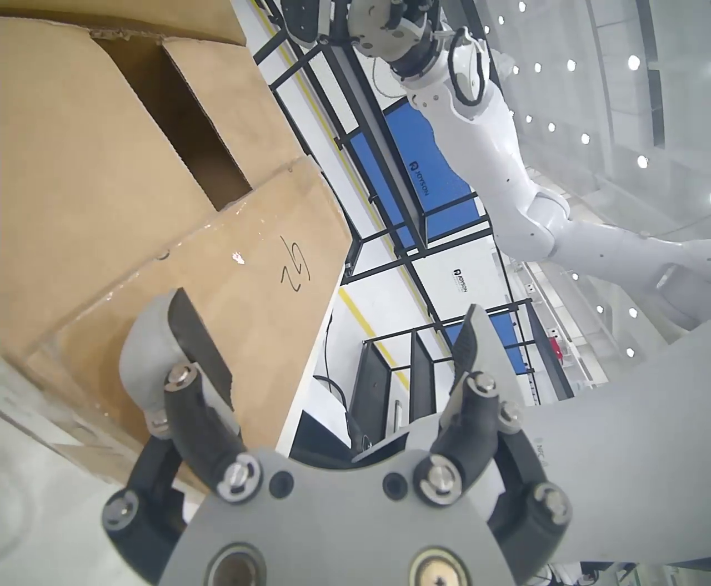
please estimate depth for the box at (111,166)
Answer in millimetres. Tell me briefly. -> The distance from the camera to the box at (111,166) is 106 mm.
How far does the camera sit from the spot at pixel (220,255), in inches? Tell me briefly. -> The distance from the camera to the spot at pixel (220,255) is 5.9 in.
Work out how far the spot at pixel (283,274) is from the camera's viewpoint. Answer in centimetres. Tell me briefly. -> Looking through the camera, the spot at pixel (283,274) is about 20.4 cm away.
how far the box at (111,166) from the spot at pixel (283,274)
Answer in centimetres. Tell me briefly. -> The distance from the box at (111,166) to the spot at pixel (283,274) is 11.8 cm.
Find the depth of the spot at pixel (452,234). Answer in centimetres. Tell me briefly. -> The spot at pixel (452,234) sits 302.8 cm from the camera.
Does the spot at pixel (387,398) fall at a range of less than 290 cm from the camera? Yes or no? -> Yes
